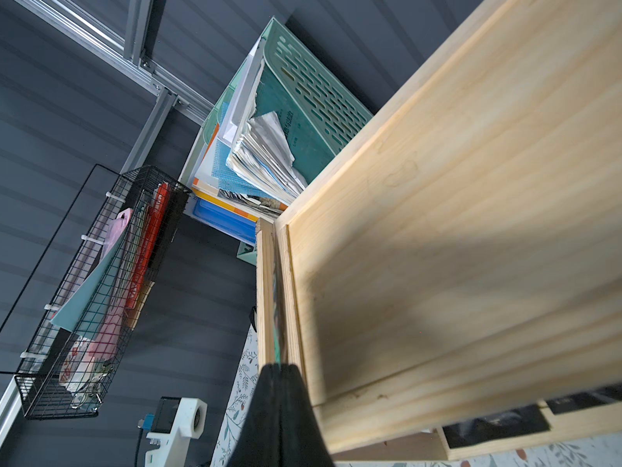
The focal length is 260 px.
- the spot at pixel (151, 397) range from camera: 0.519 meters
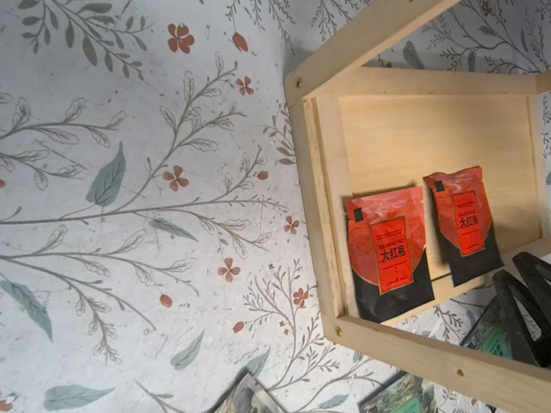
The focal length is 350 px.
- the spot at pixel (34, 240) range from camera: 0.185 meters
